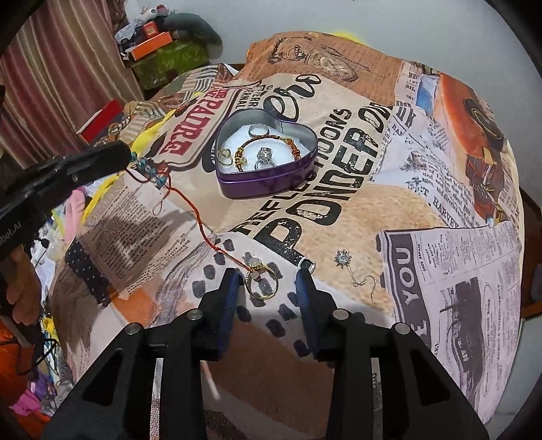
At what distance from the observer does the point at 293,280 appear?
0.12 m

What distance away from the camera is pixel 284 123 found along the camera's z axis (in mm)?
199

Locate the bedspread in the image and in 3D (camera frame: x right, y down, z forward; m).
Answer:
(372, 210), at (0.082, -0.010, 0.143)

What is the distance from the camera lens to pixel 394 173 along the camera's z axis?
0.582 feet

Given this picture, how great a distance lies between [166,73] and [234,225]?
1226mm

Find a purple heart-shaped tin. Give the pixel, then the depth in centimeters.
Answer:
(267, 184), 18.4 centimeters

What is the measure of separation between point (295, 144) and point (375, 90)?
310mm

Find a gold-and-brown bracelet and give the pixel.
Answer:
(267, 142)

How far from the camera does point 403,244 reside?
0.13 metres

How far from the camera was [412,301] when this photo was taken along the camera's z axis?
109 millimetres

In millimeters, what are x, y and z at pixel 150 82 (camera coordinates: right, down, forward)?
(-868, -1081, 1151)

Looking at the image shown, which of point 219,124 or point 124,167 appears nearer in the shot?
point 124,167

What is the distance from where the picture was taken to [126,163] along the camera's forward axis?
105 mm

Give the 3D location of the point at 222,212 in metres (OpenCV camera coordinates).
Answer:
(-0.037, -0.010, 0.183)

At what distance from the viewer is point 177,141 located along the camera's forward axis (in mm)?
219

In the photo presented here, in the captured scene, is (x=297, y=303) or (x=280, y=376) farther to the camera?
(x=297, y=303)

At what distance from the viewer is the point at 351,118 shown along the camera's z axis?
0.21 metres

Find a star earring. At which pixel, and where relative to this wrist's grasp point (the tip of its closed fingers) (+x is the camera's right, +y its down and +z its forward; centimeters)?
[342,258], offset (4.9, -1.4, -0.4)

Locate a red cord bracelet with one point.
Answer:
[199,220]

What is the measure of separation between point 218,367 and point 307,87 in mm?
360

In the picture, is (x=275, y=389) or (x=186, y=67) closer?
(x=275, y=389)

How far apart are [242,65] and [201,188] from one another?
0.80m
